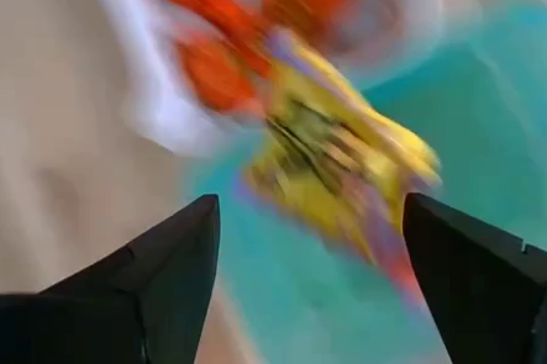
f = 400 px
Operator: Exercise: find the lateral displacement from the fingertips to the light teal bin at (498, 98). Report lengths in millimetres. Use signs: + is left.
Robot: -113
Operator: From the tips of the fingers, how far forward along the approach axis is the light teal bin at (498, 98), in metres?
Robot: 0.126
